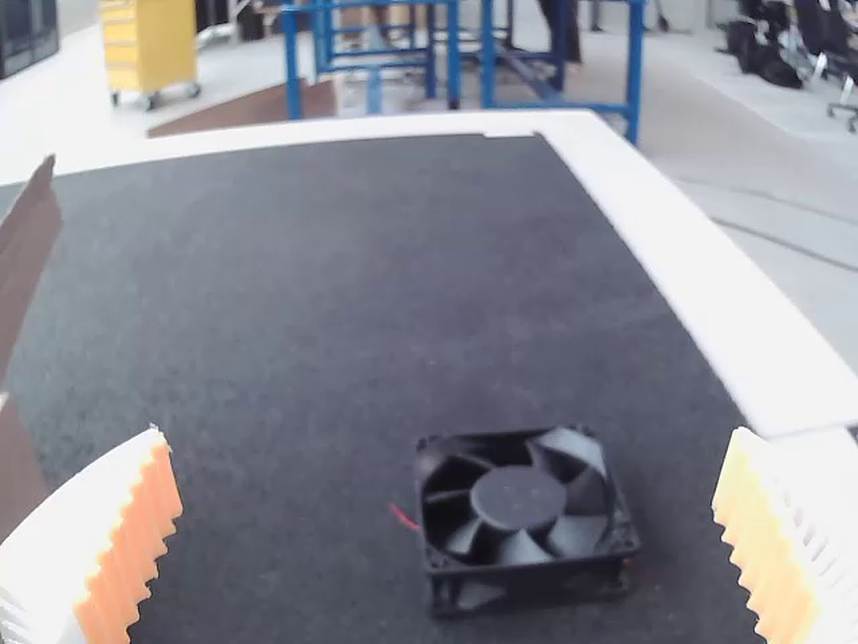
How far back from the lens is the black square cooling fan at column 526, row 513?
0.319 meters

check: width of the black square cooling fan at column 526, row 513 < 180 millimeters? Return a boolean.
true

